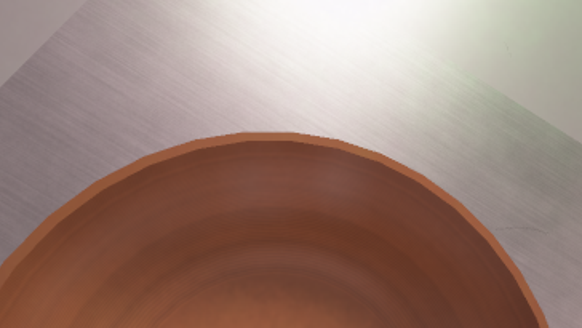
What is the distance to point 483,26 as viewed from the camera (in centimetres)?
25.0

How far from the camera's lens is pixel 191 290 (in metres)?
0.183

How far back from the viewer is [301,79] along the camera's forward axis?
0.733 ft

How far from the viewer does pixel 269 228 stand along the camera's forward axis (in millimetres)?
188

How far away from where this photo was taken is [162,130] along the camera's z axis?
0.207 m

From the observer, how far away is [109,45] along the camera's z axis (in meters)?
0.215

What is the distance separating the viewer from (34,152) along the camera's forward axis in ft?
0.645

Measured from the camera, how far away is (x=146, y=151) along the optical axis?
203 mm

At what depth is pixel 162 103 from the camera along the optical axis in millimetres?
210
